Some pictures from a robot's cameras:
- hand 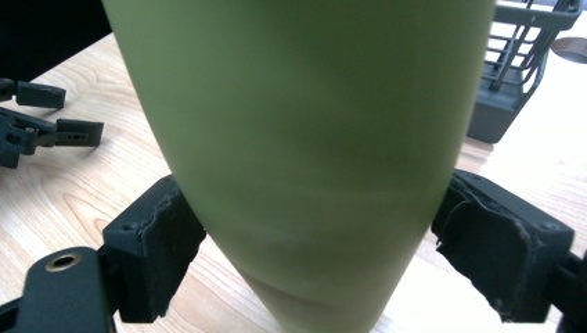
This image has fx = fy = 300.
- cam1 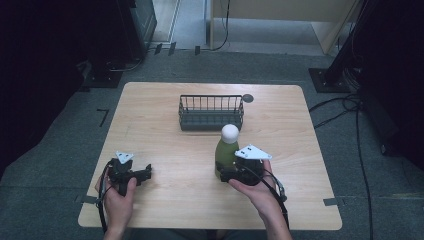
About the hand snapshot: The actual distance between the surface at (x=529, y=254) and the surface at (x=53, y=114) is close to 43.1cm.
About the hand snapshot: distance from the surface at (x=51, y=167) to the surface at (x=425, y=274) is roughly 33.7cm
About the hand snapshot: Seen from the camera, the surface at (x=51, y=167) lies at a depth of 28.7cm.
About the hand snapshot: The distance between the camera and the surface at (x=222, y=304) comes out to 19.2cm.
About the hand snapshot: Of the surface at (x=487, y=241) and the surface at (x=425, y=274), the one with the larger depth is the surface at (x=425, y=274).
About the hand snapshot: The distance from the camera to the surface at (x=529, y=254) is 6.2cm.
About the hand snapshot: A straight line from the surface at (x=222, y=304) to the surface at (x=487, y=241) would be 16.7cm long.
